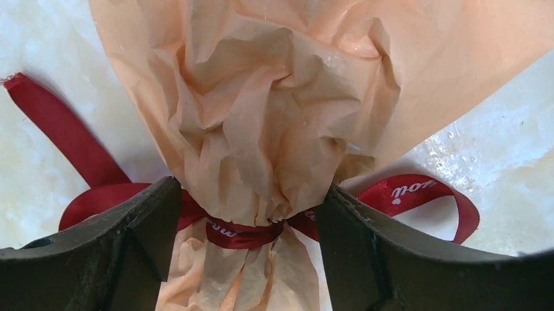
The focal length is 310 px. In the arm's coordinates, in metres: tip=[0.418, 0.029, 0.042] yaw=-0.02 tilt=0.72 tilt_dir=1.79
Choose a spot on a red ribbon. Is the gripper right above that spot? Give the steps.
Red ribbon: pixel (406, 191)
Where the gripper would land: (244, 182)
Offset right in the picture ≈ 0.079 m
Offset up in the picture ≈ -0.007 m
Picture right, in the arm's axes = (cos(yaw), sin(yaw)) = (cos(-0.02), sin(-0.02)) = (1.000, -0.020)
Picture up, in the arm's axes = (-sin(yaw), cos(yaw)) = (0.020, 1.000)
Move = offset right × picture right + offset up × picture up = 0.079 × (1.000, -0.020) + (-0.007) × (0.020, 1.000) = (0.079, -0.009) m
New position = tip + move = (0.418, 0.029) + (0.079, -0.009) = (0.497, 0.020) m
Length of the move = √(0.079² + (-0.009)²) = 0.080 m
Lined up (within 0.02 m)? 0.080 ≥ 0.02, so no
